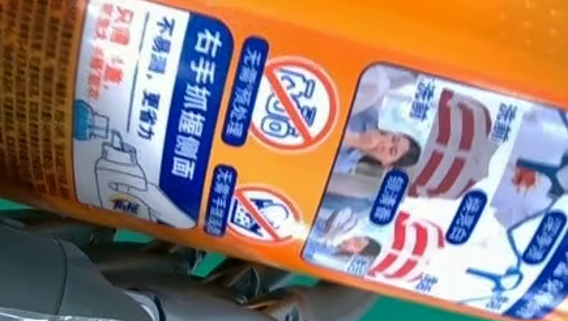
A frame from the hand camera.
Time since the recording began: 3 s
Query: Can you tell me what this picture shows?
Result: It shows a close-up of an orange product package turned sideways, covered in Chinese text and small illustrations, with dark gripper parts below it.
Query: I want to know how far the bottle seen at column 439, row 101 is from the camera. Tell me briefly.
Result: I'd say 98 mm.
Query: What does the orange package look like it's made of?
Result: It seems to be made of smooth, glossy plastic.
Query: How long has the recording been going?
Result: 3 s
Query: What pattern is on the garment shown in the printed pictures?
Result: Red and white stripes
